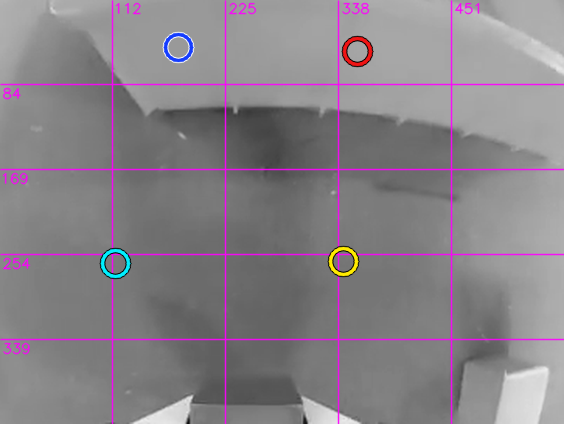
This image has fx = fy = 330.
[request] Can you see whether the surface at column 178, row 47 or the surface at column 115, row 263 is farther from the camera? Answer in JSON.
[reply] {"result": "surface at column 115, row 263"}
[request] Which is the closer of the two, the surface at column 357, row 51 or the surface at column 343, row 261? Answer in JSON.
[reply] {"result": "surface at column 357, row 51"}
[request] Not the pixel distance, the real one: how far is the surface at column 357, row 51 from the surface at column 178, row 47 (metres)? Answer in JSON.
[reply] {"result_m": 0.053}
